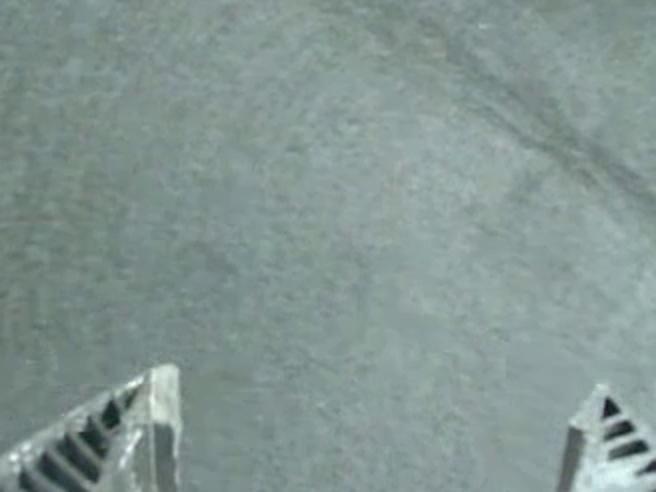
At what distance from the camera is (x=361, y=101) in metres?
0.194

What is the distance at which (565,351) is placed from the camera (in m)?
0.179

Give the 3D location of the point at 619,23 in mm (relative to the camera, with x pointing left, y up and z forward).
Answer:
(-65, 50, 214)

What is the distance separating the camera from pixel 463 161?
0.192 meters

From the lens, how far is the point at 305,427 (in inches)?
6.44

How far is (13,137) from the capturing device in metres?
0.176

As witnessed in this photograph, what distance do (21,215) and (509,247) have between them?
9.6cm

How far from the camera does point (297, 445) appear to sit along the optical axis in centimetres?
16.2

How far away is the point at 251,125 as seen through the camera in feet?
0.612

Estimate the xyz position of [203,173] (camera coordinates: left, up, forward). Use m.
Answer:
(0.025, 0.015, 0.180)

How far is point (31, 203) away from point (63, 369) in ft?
0.111

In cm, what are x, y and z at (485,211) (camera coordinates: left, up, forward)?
(-3.2, 0.7, 18.8)

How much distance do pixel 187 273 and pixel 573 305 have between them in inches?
2.96

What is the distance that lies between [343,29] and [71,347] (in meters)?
0.091

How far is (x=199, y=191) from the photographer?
178 mm

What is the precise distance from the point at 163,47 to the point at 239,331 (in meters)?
0.065

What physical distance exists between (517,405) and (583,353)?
0.018 meters

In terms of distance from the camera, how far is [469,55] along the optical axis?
0.667 ft
